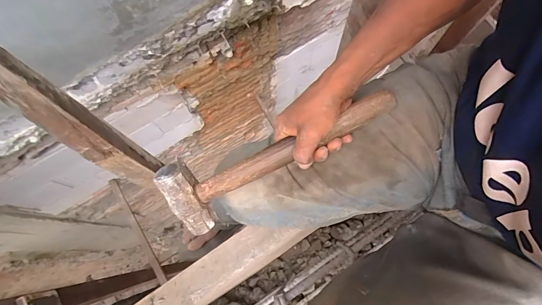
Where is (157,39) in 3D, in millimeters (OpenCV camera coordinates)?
(-427, -424, 1216)

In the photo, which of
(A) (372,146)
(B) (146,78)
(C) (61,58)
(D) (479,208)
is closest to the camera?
(D) (479,208)

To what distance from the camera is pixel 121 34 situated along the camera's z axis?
1104 mm

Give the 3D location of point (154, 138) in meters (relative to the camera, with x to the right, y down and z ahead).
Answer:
(-0.691, -0.081, 1.907)

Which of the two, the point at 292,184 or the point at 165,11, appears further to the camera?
the point at 165,11

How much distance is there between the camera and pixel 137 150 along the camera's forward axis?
2.001ft

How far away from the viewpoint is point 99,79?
121.4cm

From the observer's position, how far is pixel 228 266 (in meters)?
0.481

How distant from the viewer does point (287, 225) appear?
1.565 ft

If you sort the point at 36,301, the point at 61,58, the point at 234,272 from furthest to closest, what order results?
the point at 61,58 → the point at 36,301 → the point at 234,272

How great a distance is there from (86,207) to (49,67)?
4.523ft

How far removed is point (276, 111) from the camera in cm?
256.2

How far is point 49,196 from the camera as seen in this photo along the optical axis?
175.0cm

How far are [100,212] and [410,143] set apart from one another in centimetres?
240.2

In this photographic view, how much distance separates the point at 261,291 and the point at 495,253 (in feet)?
1.821

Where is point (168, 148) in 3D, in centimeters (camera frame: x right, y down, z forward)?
(-66.5, -2.6, 208.6)

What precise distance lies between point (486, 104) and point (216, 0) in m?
1.136

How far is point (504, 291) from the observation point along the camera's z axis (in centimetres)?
36.6

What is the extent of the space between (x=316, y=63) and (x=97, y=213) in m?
1.896

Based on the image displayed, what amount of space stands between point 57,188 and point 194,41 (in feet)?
3.723

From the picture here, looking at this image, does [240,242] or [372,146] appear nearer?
[372,146]

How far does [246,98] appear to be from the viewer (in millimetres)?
2195

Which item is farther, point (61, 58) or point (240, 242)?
point (61, 58)
